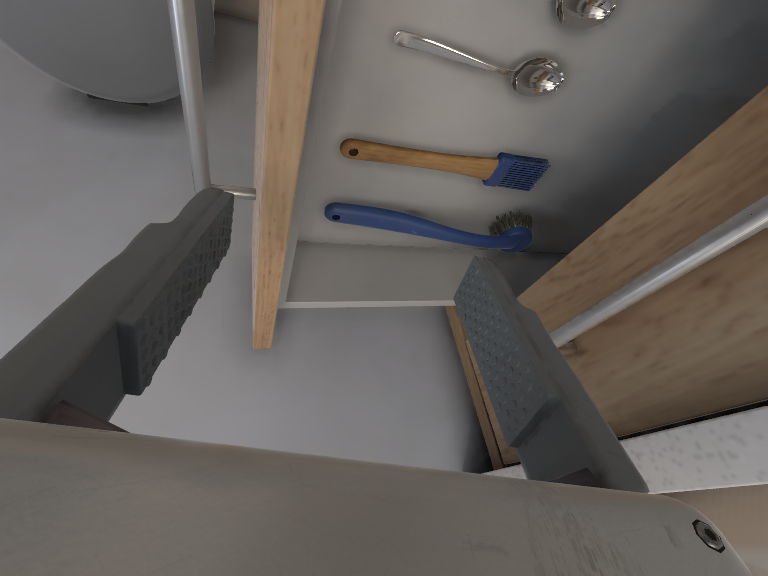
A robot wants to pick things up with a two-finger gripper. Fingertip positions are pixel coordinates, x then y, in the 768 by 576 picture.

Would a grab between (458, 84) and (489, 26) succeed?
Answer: Yes

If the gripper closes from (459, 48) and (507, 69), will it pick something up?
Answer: No

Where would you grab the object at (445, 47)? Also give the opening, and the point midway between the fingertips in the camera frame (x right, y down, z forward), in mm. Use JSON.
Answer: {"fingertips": [[464, 77], [482, 35]], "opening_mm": 29, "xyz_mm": [64, -165, 265]}

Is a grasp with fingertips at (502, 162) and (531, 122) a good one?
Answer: No

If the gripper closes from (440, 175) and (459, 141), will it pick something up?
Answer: Yes

